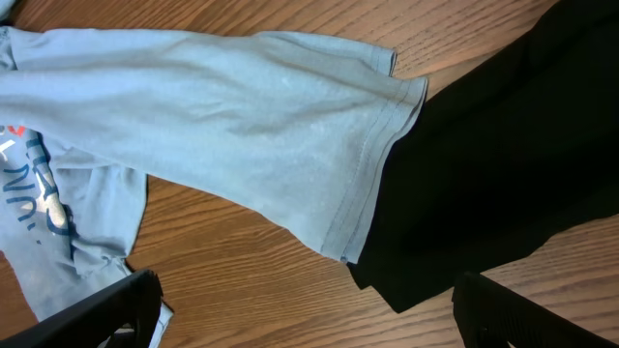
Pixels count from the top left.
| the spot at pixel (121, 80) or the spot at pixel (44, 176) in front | The spot at pixel (121, 80) |
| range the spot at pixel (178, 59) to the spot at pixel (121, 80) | 6 cm |
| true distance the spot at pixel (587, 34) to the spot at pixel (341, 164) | 15 cm |
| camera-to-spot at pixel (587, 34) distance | 17 cm |
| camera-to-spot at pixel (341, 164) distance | 21 cm |
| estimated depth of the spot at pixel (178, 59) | 26 cm |
